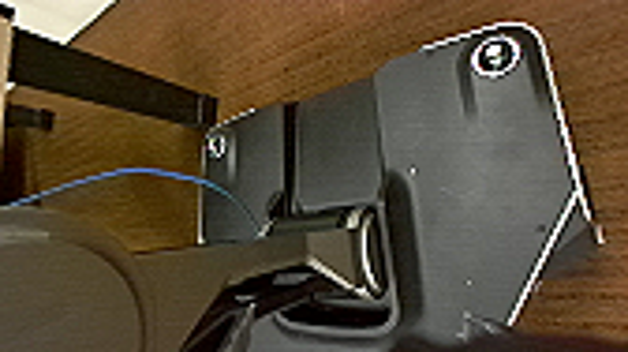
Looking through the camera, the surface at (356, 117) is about 60.3 centimeters away.
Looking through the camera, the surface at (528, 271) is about 39.3 centimeters away.
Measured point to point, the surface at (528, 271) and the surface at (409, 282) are 14.1 centimeters apart.
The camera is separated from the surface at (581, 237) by 39.6 centimeters.
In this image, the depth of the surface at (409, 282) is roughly 45.5 centimeters.
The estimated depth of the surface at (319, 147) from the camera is 63.6 centimeters.
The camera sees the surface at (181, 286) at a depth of 22.1 centimeters.
